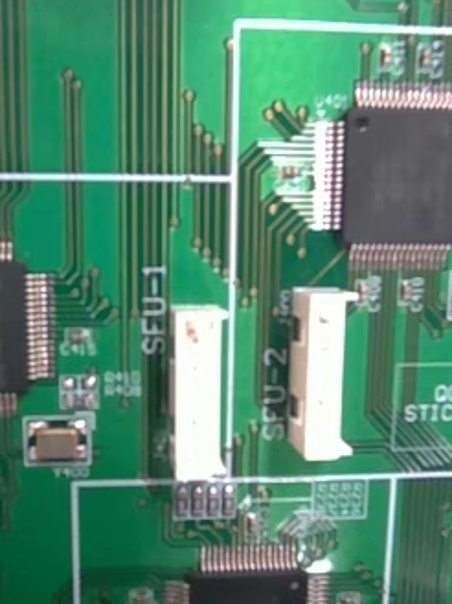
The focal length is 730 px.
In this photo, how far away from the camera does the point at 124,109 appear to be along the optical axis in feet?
0.178

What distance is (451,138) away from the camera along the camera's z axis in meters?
0.058

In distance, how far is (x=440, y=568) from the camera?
0.062 m

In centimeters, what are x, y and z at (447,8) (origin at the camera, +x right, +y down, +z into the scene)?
(1.6, -2.2, 5.8)

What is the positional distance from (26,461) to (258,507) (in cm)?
1.9

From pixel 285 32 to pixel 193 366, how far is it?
2.6cm

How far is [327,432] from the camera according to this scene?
5.6cm

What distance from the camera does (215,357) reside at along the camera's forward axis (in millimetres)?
54

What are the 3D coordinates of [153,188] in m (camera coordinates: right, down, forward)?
(-0.006, -0.008, 0.055)

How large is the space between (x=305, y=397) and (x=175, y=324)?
0.46 inches

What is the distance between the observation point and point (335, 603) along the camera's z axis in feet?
0.198

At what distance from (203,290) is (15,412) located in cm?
1.7

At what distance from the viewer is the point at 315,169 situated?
57 millimetres

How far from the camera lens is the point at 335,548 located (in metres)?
0.060

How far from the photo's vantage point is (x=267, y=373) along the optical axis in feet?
0.189

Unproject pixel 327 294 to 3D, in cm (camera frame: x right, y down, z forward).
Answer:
(0.7, 0.0, 5.5)

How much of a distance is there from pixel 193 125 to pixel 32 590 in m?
0.039
